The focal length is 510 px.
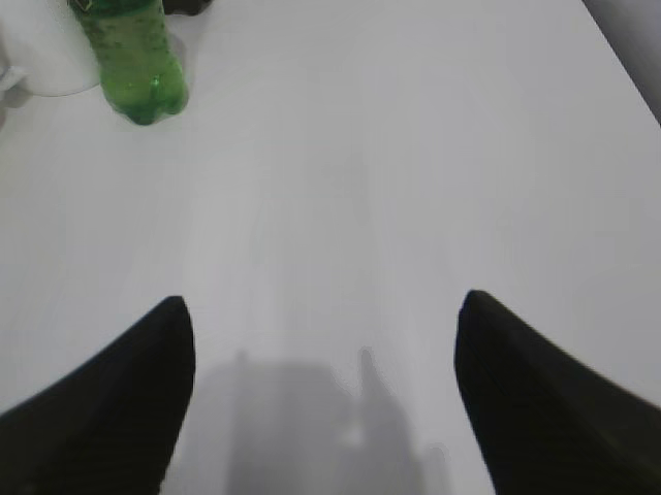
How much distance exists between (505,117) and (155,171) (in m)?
0.223

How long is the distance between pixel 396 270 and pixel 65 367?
0.163 meters

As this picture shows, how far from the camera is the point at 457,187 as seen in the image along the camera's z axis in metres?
0.298

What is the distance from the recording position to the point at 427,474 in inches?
8.34

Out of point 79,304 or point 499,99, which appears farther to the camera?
point 499,99

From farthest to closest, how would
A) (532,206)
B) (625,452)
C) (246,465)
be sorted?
(532,206) → (246,465) → (625,452)

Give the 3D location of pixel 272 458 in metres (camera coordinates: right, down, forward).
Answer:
(-0.025, 0.096, 0.214)

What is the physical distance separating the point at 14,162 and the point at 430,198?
0.243 meters

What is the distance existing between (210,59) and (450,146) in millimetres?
179

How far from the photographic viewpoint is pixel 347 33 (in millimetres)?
380

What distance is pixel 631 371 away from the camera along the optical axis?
0.240 metres

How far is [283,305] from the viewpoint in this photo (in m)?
0.253

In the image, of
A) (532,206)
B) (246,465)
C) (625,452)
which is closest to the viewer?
(625,452)

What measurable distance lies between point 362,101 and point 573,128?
137 mm

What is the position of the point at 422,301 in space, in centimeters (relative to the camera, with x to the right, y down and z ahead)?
(4.6, 3.7, 25.6)

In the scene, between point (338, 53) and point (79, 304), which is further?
point (338, 53)

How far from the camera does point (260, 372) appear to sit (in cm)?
23.4

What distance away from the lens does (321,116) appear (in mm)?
329

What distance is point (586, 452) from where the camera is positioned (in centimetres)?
6.6

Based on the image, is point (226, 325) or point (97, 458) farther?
point (226, 325)

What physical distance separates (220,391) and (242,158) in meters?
0.140

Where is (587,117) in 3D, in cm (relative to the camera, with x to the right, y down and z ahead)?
(16.6, -7.3, 33.4)

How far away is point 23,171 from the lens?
0.296 m
